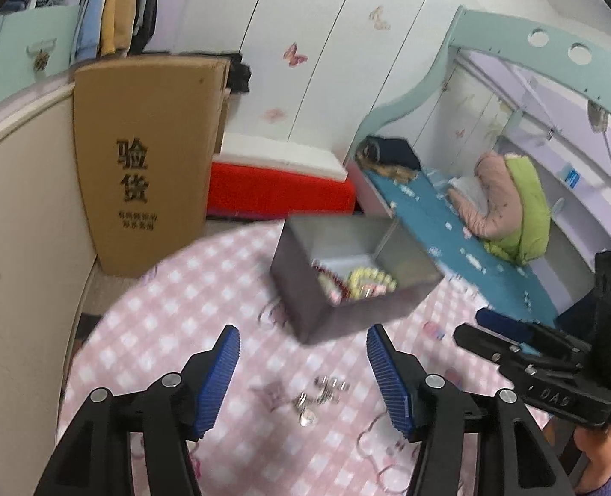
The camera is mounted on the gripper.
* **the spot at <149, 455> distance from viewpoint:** 4.0 centimeters
